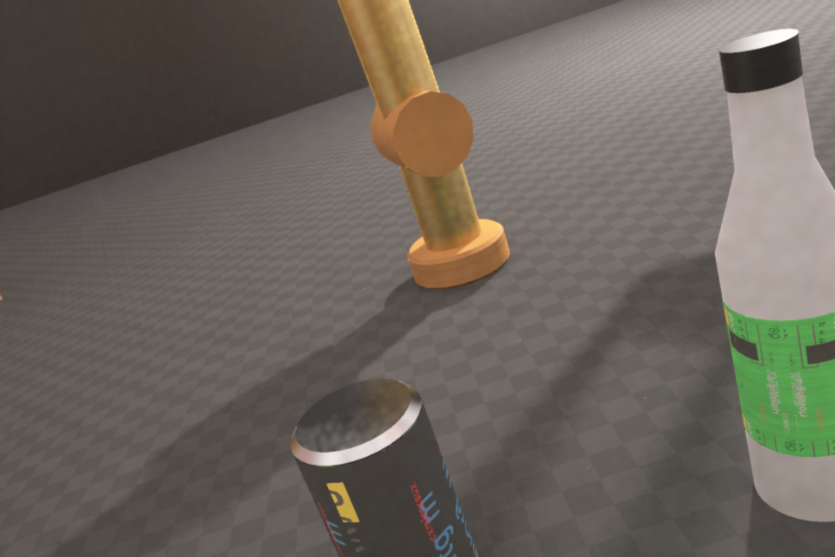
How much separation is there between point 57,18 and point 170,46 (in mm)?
357

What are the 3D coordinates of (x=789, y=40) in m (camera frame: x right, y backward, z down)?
(0.147, -0.294, -0.094)

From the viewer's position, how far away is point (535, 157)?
112.2 cm

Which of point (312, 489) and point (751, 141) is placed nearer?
point (751, 141)

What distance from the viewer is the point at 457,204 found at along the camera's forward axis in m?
0.76

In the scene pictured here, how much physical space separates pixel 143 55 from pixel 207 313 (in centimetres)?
186.8

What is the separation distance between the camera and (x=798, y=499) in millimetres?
366

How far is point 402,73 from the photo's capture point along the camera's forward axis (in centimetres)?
70.2

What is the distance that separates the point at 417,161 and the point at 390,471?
434mm

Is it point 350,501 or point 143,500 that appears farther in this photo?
point 143,500

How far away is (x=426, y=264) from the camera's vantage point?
0.76 m

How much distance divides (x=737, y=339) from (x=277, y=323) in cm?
56.7

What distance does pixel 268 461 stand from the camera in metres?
0.57

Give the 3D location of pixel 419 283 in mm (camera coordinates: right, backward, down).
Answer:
(2, -790, 5)

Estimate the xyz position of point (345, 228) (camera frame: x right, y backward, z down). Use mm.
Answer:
(-105, -1087, -73)

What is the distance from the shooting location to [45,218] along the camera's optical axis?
2114 mm

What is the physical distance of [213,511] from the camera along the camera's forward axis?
53.5 cm

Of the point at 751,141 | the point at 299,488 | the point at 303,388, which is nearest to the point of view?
the point at 751,141

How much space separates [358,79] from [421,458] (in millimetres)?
2389

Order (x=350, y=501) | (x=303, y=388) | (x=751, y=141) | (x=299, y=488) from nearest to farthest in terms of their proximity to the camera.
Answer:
1. (x=751, y=141)
2. (x=350, y=501)
3. (x=299, y=488)
4. (x=303, y=388)

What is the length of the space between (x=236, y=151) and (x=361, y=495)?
76.28 inches

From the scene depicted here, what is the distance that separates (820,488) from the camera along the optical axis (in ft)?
1.17
